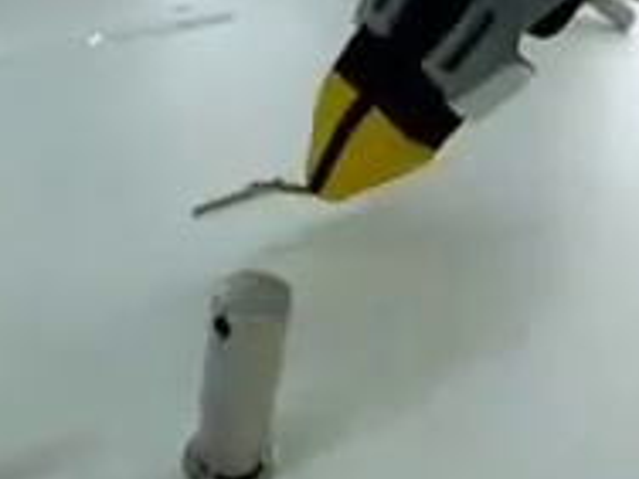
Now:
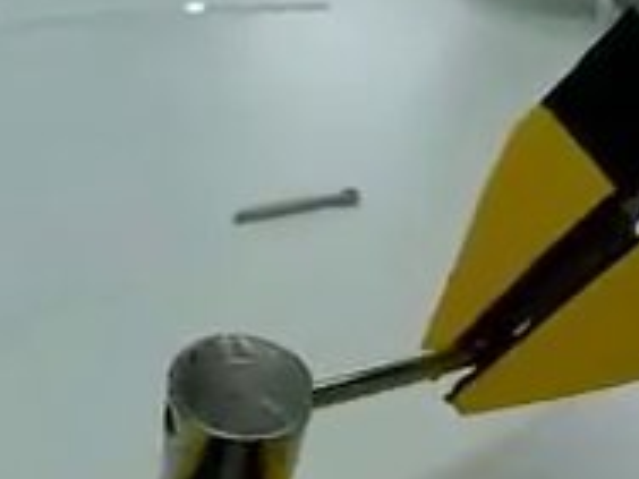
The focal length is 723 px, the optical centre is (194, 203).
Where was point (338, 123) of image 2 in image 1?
[260, 123]
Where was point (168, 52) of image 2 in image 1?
[108, 77]
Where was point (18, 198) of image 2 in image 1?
[24, 215]
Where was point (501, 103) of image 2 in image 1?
hidden
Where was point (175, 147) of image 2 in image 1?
[135, 159]
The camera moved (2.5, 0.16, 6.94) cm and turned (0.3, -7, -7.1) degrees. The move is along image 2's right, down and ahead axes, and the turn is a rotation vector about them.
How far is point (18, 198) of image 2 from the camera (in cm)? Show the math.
In image 1: (24, 215)
Lens distortion: small
With the camera's turn undone = (24, 215) rotated by (-0.3, 7, 7.1) degrees = (114, 203)
Parallax in x = 114 − 18 = 96 px
Pixels from centre = 114 − 194 = -80 px
Depth = (focal length × move right − pixels from centre × move ahead) ÷ parallax = (723 × 2.5 − (-80) × 6.94) ÷ 96 = (1807.5 − (-555.2)) ÷ 96 = 2362.7 ÷ 96 = 24.6 cm
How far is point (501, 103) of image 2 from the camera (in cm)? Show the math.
In image 1: hidden, so can't triangulate
Depth ≈ 38.4 cm
